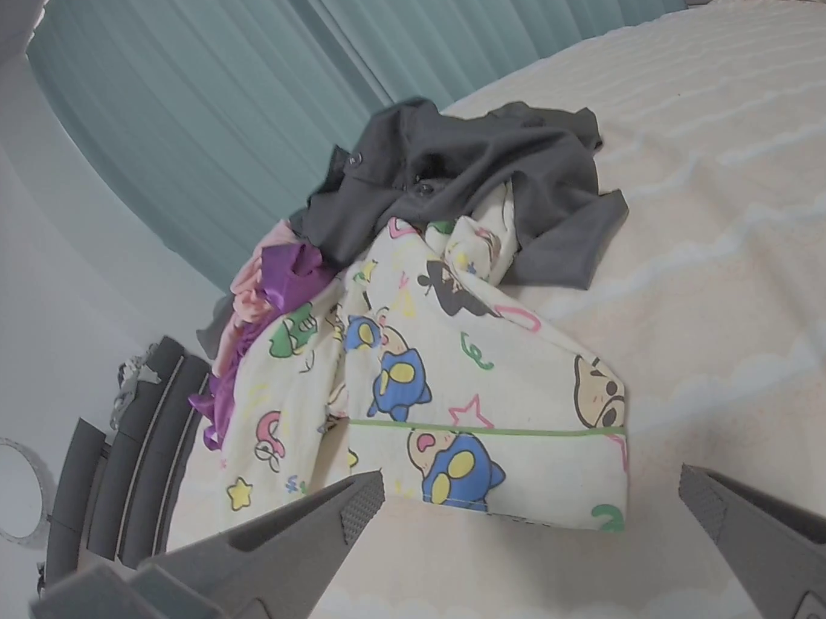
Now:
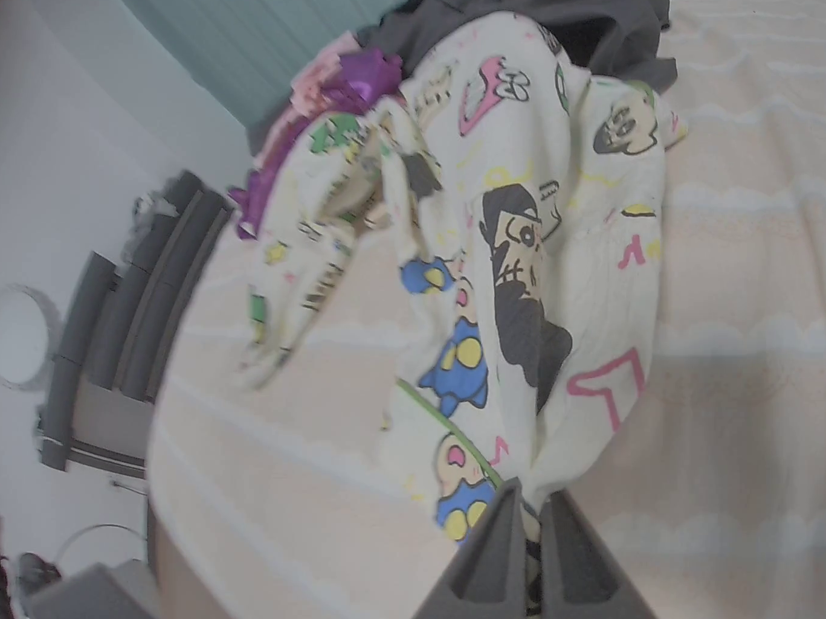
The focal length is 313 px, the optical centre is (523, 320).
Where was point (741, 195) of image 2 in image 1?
[751, 374]
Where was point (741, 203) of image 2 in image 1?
[754, 385]
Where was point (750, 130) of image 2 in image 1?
[733, 264]
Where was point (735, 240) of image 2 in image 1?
[758, 447]
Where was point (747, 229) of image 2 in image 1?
[770, 424]
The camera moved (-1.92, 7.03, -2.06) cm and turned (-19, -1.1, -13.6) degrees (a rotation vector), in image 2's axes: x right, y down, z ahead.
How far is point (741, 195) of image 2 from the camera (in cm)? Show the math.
In image 1: (751, 374)
Lens distortion: too large to triangulate
Depth: about 13.3 cm
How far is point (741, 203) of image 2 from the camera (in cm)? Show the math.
In image 1: (754, 385)
Lens distortion: too large to triangulate
Depth: about 13.2 cm
